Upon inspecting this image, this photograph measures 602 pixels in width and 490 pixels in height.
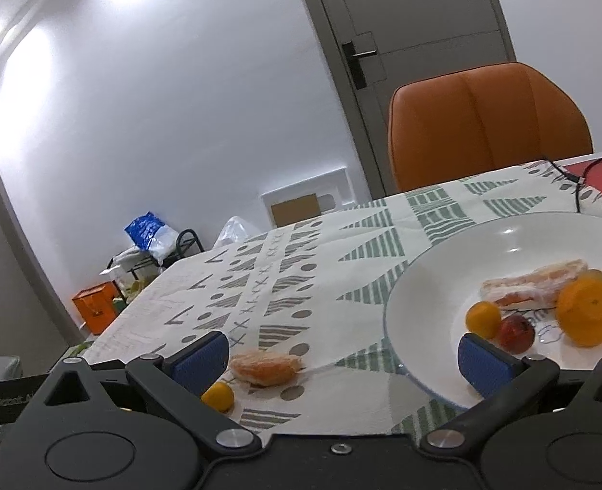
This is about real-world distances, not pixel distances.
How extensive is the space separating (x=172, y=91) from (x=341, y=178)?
1.015 meters

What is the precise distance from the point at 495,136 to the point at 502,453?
80.8 centimetres

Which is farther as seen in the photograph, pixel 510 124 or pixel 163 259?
pixel 163 259

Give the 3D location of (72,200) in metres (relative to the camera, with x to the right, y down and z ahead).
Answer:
(-1.589, -0.303, 2.110)

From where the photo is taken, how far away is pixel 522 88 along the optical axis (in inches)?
25.21

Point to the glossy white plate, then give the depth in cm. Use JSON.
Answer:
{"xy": [432, 291], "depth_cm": 25.4}

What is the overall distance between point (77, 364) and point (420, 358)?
17.5cm

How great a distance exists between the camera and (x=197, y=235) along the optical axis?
2.023 m

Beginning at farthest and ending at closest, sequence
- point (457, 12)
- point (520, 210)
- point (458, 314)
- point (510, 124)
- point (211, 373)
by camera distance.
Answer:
point (457, 12) → point (510, 124) → point (520, 210) → point (458, 314) → point (211, 373)

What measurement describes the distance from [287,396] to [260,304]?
0.453ft

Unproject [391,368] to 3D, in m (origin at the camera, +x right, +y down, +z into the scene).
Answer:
(0.060, 0.085, 0.230)

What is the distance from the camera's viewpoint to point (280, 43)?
59.78 inches

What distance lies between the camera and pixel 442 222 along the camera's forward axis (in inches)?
15.00

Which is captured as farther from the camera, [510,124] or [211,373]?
[510,124]

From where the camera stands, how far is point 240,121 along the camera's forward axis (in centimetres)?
171.7

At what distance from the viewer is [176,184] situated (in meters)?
1.923

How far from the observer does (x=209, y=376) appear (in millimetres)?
115

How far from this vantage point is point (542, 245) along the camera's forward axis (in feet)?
0.796
